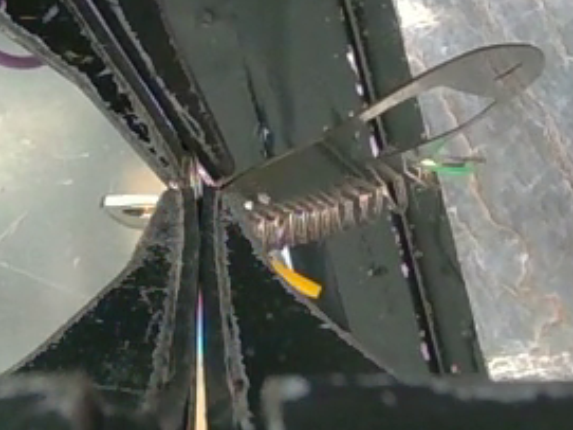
Q: Tell me the distance from the viewpoint to the surface at (x=565, y=246).
A: It's 45.4 centimetres away.
Q: Estimate the camera's range to the surface at (x=411, y=231).
A: 49.5 centimetres.
Q: What's the depth of the surface at (x=288, y=54) in this frame?
A: Around 49.5 centimetres.
Q: Depth estimate for the surface at (x=313, y=126), please.
A: About 49.3 centimetres.
Q: How far does the surface at (x=411, y=231) sit from the surface at (x=402, y=314)?
A: I'd say 4.4 centimetres.
Q: Give me the depth of the surface at (x=402, y=314).
A: It's roughly 48.4 centimetres from the lens.
